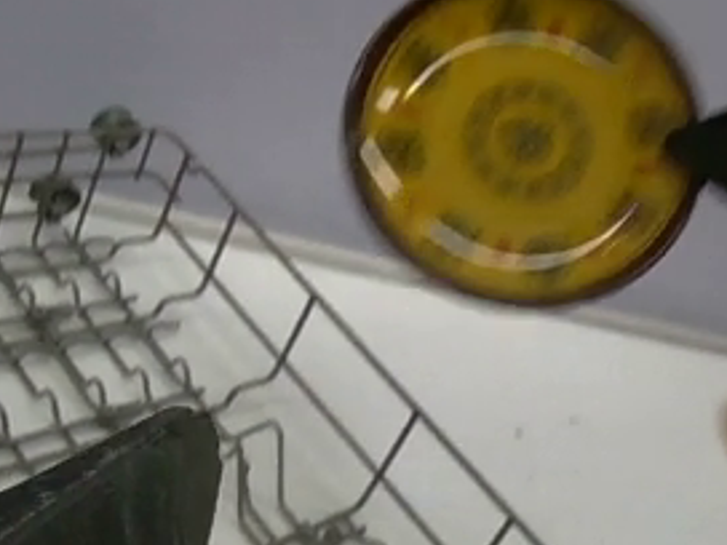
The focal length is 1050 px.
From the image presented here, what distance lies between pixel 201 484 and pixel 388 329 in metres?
0.649

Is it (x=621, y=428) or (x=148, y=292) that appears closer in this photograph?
(x=148, y=292)

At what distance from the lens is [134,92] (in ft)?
2.466

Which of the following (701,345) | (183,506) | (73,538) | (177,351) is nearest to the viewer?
(73,538)

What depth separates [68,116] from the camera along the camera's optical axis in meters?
0.756

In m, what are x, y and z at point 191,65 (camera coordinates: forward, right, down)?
(0.743, -0.113, -0.140)

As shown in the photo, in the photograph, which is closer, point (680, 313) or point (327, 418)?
point (327, 418)

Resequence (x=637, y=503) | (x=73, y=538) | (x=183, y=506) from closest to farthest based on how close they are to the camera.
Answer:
(x=73, y=538) → (x=183, y=506) → (x=637, y=503)

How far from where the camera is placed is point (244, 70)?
75.2cm

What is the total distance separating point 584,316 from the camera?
92.4 centimetres

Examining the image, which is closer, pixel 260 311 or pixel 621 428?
pixel 260 311

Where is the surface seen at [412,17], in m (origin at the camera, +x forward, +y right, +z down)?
(0.436, 0.021, -0.104)

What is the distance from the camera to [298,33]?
739mm

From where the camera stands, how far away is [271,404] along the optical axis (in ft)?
2.248

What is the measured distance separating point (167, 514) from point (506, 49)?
341mm

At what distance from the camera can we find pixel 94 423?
0.618 metres

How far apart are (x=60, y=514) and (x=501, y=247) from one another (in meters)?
0.326

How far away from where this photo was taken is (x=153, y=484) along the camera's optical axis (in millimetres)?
132

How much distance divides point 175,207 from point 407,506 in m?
0.312

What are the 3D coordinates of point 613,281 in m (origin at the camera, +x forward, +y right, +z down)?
(0.411, 0.100, 0.004)

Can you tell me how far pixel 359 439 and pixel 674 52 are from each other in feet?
1.171

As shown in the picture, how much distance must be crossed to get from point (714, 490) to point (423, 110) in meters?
0.500

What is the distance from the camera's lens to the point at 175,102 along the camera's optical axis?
76.0cm
